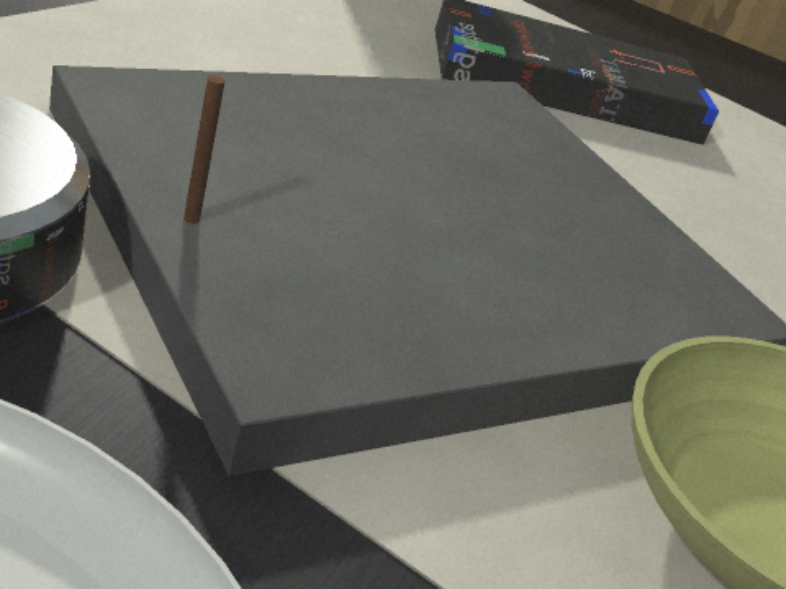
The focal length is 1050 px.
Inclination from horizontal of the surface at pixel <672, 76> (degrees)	0
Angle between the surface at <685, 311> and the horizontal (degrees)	0
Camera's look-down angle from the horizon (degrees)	33
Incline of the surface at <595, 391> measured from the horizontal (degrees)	90
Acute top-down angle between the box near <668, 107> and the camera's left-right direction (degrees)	1
